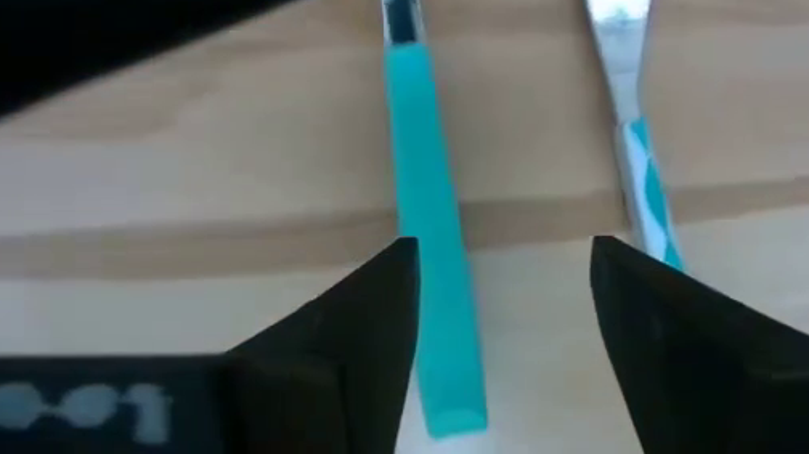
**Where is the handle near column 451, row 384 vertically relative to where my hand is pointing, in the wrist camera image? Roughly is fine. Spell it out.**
down: six centimetres

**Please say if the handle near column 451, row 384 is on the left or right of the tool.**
left

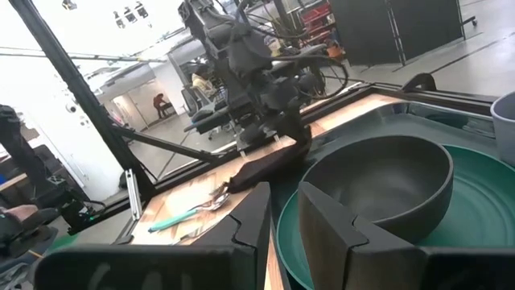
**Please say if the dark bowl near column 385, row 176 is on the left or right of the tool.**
right

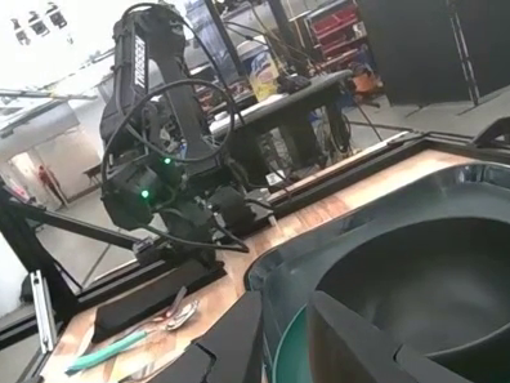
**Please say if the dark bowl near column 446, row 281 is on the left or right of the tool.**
right

